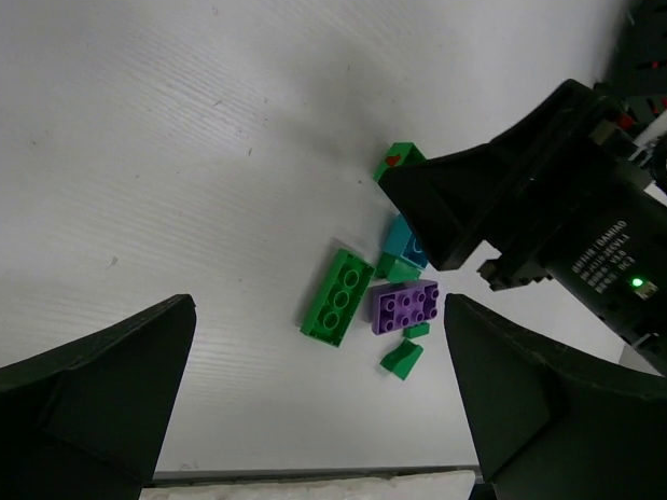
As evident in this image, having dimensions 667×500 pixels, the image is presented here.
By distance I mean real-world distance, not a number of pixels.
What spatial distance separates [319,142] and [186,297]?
0.513 feet

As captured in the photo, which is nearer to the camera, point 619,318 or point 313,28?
point 619,318

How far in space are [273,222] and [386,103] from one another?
11.8cm

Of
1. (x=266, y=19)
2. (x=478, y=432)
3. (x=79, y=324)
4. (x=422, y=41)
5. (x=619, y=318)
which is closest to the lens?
(x=478, y=432)

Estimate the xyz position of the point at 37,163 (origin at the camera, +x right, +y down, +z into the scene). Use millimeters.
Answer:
(-133, -39, 187)

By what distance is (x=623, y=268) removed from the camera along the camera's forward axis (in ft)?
0.579

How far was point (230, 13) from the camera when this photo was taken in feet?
0.734

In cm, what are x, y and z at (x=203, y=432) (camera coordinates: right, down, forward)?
(-8.3, 11.6, 26.3)

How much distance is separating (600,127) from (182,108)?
0.639ft

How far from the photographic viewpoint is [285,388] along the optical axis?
294 millimetres

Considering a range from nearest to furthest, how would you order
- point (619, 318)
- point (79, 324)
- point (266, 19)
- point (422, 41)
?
point (619, 318), point (79, 324), point (266, 19), point (422, 41)

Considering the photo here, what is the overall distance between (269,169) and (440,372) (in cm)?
25.8

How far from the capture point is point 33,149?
0.610 ft

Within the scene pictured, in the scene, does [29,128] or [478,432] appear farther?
[29,128]

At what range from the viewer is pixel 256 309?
268 millimetres

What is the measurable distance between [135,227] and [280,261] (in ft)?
0.294

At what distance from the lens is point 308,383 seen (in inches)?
12.02

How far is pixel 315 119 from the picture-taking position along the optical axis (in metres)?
0.266

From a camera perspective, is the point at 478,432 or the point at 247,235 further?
the point at 247,235

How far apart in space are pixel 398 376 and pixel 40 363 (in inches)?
11.42

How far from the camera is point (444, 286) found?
376 millimetres

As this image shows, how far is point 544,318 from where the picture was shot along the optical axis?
503 millimetres

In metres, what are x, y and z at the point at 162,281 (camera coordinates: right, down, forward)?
(-0.094, 0.017, 0.230)
